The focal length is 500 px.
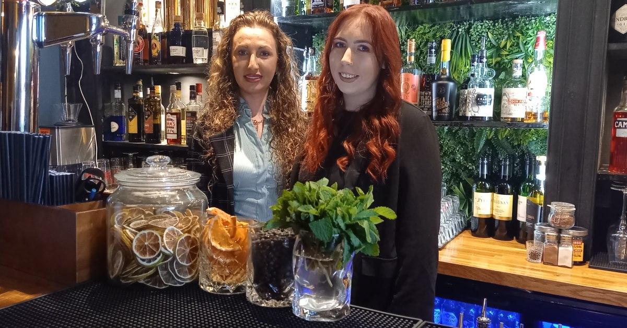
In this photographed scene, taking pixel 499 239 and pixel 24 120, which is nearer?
pixel 24 120

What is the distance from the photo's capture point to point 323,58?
149cm

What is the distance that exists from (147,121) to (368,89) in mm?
1891

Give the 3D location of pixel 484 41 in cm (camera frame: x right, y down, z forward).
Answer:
(72, -52, 211)

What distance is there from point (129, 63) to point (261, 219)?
738 mm

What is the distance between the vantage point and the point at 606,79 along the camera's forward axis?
5.76 feet

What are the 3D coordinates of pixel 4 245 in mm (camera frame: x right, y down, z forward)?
(-678, 178, 1094)

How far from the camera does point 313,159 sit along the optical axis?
4.72 ft

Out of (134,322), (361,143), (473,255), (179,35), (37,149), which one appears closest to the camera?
(134,322)

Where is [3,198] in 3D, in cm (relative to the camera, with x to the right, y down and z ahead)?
(-67, 8, 108)

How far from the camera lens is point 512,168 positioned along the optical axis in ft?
6.86

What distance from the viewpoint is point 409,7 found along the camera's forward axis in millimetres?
2041

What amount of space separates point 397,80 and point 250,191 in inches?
27.2

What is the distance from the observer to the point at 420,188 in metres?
1.32

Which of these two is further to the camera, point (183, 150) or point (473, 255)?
point (183, 150)

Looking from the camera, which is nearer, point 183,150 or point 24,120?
point 24,120

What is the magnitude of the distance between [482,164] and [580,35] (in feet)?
2.06

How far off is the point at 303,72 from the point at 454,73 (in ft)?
2.32

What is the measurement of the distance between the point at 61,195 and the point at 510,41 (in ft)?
6.07

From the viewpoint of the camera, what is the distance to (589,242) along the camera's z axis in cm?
173

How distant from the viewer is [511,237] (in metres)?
2.03

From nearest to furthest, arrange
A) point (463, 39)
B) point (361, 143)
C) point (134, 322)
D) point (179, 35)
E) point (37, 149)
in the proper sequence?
point (134, 322) → point (37, 149) → point (361, 143) → point (463, 39) → point (179, 35)

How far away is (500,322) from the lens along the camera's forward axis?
1.69 metres
